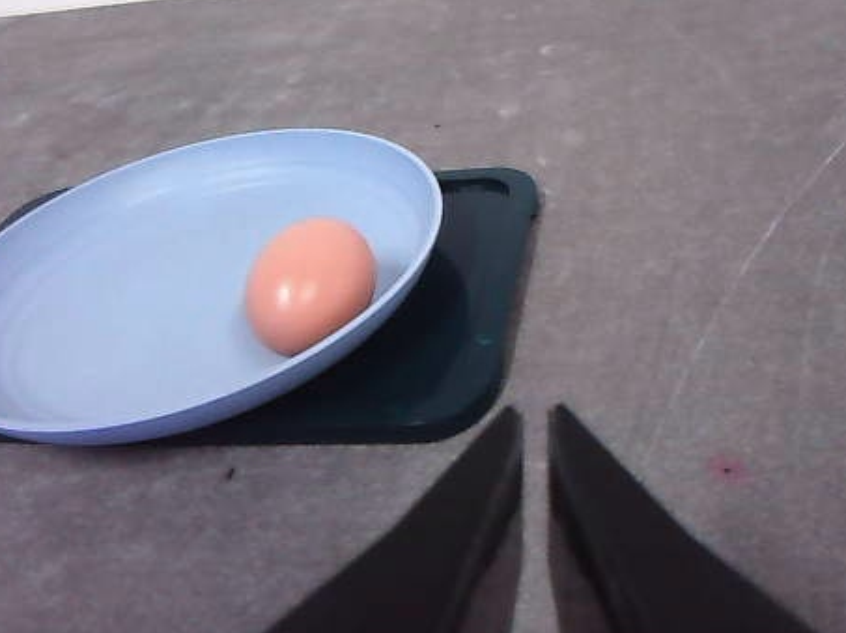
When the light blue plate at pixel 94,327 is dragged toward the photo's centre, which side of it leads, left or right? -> right
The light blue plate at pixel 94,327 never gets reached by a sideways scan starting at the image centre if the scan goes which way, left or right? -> right
